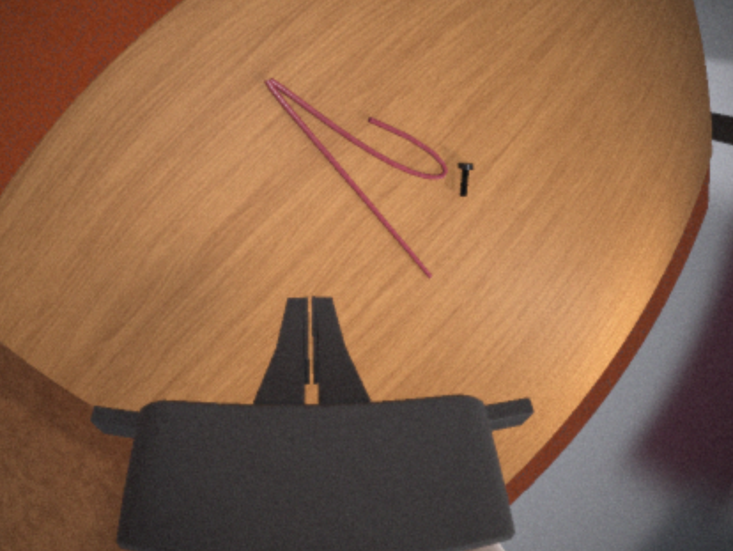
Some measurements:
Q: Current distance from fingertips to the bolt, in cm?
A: 26.1 centimeters
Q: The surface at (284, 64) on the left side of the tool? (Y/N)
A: Y
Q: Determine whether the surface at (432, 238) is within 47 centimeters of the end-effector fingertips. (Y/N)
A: Y
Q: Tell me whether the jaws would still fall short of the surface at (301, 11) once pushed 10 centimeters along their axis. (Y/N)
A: Y
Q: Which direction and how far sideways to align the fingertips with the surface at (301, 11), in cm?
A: left: 0.3 centimeters
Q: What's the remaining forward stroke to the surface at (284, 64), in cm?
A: 19.3 centimeters
